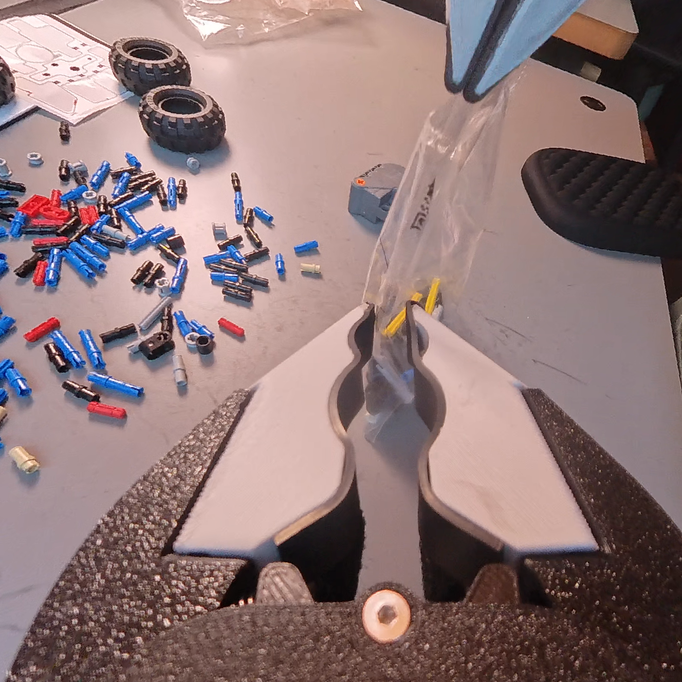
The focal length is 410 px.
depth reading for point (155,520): 71 millimetres
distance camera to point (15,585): 166 millimetres
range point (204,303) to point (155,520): 192 millimetres
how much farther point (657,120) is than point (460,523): 914 millimetres
